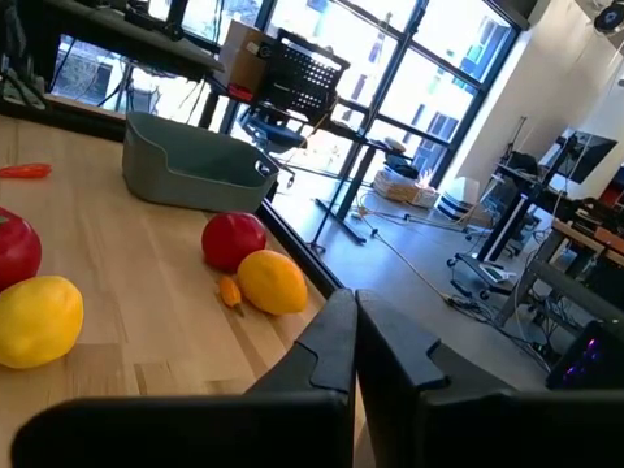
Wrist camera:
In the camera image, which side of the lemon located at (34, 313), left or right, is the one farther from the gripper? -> Left.
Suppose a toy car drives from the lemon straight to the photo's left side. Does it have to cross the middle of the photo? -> No.
